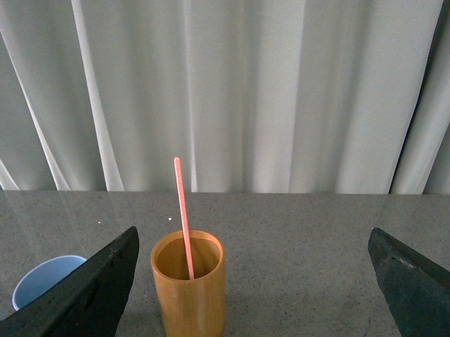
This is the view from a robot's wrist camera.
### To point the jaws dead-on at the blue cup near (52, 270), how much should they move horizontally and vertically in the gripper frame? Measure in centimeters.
21.8 to the left; 20.2 down

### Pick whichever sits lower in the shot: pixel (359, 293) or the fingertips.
pixel (359, 293)

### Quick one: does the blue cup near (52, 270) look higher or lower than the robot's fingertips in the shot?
lower

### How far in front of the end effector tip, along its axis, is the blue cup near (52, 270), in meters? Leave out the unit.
0.154

